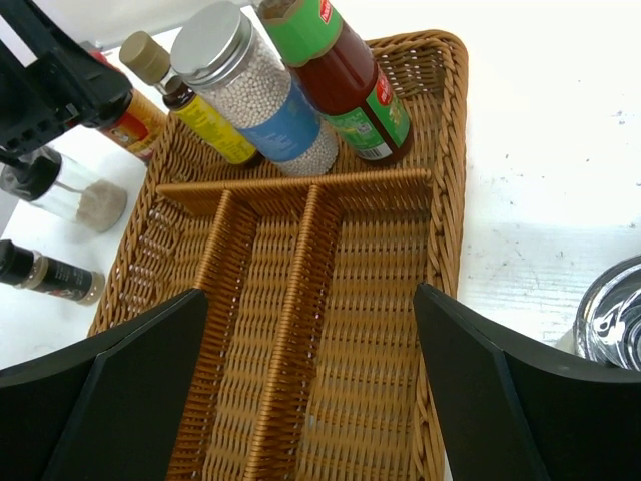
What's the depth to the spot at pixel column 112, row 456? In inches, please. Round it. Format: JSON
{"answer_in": 3}

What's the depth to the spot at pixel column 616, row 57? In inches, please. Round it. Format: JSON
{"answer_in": 12}

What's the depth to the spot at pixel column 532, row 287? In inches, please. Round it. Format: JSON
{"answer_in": 10}

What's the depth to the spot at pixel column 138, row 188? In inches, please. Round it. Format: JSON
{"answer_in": 19}

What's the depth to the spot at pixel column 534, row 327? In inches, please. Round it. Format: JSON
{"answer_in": 10}

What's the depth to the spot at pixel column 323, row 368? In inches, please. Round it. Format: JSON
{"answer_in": 11}

